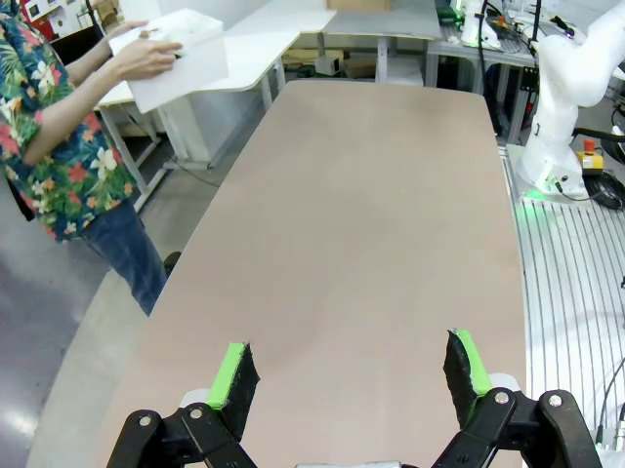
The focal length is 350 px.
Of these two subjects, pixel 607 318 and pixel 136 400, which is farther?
pixel 607 318

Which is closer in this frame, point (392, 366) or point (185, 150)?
point (392, 366)

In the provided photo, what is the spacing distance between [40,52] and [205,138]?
1.677 m

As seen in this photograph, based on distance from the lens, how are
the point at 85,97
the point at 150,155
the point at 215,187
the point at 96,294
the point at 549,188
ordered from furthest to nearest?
the point at 150,155, the point at 215,187, the point at 96,294, the point at 549,188, the point at 85,97

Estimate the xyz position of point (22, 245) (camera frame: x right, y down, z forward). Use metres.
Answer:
(-2.233, 0.036, 2.061)

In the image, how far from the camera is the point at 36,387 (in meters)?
1.367

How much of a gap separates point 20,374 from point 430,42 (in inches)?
116.32

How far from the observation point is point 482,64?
1614 mm

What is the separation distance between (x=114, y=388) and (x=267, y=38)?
5.825ft

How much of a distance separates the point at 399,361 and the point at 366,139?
525mm

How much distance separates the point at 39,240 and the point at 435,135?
266.8cm

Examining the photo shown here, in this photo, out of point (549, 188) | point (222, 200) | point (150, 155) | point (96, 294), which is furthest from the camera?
point (150, 155)

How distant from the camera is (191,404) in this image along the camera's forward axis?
92 millimetres

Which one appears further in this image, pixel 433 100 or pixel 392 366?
pixel 433 100

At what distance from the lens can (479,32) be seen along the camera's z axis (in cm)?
154.5

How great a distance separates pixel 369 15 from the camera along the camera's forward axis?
185.8 centimetres

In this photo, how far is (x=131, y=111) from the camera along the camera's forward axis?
2410 mm

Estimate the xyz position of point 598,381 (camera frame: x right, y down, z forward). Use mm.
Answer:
(562, 280, 497)

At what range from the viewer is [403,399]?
431mm

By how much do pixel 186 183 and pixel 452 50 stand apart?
183.0cm

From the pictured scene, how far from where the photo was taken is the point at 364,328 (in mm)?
506

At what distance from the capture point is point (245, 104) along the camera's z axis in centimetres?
249.6

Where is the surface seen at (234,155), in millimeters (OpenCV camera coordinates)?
(-547, -587, 2355)
